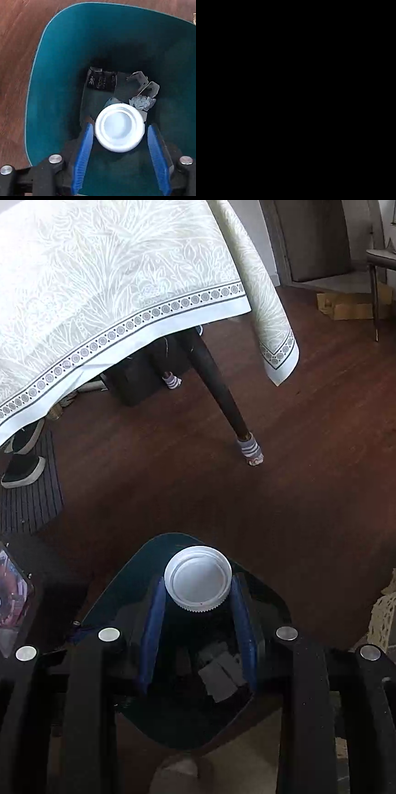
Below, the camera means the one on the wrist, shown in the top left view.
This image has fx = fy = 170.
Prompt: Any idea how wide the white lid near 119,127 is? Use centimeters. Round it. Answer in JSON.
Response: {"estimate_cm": 4}

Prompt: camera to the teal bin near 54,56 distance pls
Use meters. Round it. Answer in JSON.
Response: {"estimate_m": 0.21}

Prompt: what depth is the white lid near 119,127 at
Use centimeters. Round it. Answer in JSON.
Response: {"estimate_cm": 13}

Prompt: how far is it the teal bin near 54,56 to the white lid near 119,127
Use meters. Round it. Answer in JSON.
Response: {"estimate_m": 0.14}

